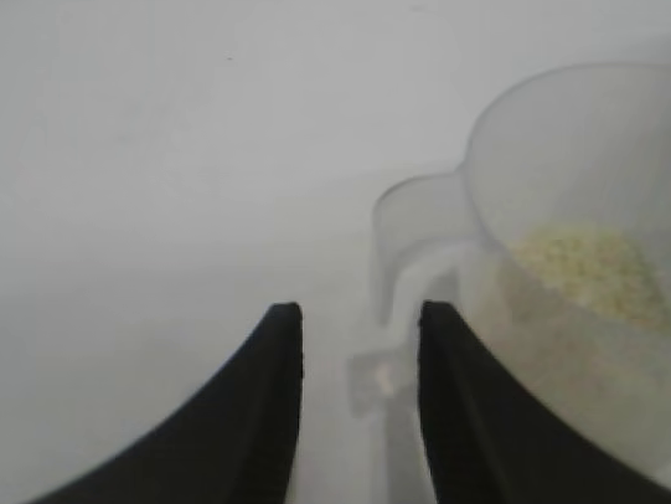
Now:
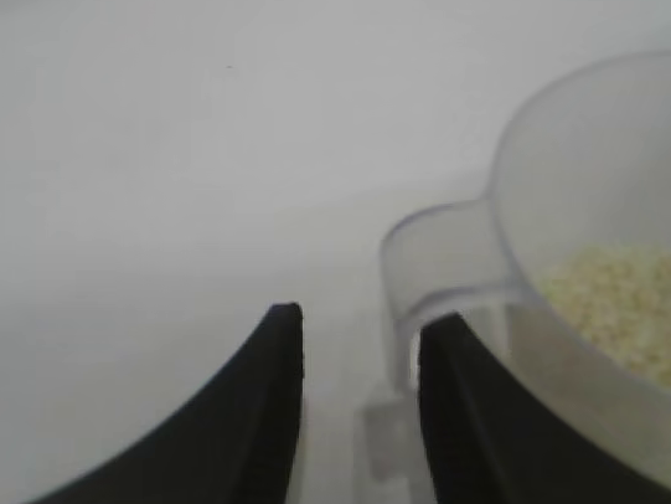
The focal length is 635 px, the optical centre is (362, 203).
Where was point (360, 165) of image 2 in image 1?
[351, 152]
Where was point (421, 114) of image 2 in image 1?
[406, 110]
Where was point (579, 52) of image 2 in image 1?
[550, 61]
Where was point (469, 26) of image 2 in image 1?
[453, 33]
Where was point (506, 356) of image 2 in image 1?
[472, 318]
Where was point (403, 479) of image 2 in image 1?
[381, 413]
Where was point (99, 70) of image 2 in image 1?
[112, 54]
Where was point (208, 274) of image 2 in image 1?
[215, 241]
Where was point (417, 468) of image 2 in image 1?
[393, 405]
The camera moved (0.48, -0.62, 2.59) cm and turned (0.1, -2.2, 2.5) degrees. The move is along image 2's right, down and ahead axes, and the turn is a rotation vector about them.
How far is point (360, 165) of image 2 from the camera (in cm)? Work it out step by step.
Match in image 1: (351, 152)
Lens distortion: small
Without the rotation = (351, 152) rotated by (-0.1, 2.2, -2.5) degrees = (373, 153)
Parallax in x = 373 − 360 = 13 px
Pixels from centre = 373 − 362 = 11 px
Depth = (focal length × move right − pixels from centre × move ahead) ÷ parallax = (635 × 0.48 − 11 × 2.59) ÷ 13 = (304.8 − 28.49) ÷ 13 = 276.31 ÷ 13 = 21.3 cm
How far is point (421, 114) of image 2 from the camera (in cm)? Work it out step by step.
Match in image 1: (406, 110)
Lens distortion: small
Without the rotation = (406, 110) rotated by (-0.1, 2.2, -2.5) degrees = (426, 108)
Parallax in y = 108 − 114 = -6 px, too small to triangulate
Depth ≈ 23.2 cm
